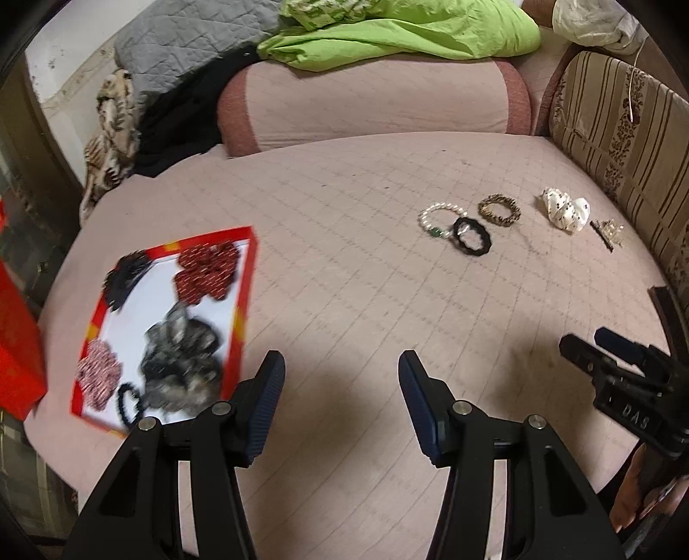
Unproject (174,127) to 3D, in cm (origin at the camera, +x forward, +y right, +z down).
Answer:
(49.2, -43.9, -41.9)

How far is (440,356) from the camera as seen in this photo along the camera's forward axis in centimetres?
22.3

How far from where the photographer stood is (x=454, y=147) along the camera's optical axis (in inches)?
17.19

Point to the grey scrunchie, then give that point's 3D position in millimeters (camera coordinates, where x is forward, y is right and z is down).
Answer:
(181, 366), at (193, -141, 69)

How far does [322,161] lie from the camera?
1.451 feet

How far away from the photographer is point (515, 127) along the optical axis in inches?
18.97

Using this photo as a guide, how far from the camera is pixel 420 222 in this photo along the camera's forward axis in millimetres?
325

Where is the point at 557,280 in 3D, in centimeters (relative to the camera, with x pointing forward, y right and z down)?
(24.4, 26.2, -0.9)

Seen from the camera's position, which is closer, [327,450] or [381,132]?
[327,450]

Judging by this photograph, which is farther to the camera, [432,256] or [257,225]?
[257,225]

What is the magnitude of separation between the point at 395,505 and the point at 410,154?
0.503 m

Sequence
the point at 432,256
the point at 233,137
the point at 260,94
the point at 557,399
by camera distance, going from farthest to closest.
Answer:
the point at 233,137 > the point at 260,94 > the point at 432,256 > the point at 557,399

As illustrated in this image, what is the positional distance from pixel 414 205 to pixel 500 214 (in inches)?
5.01

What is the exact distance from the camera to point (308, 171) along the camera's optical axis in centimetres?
42.5

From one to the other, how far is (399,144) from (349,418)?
1.567 ft

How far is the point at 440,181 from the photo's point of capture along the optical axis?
1.217 ft

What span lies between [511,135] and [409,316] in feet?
1.939

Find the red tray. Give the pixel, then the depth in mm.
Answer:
(242, 300), 261 mm

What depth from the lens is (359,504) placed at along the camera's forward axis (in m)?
0.155

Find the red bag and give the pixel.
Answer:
[17,345]
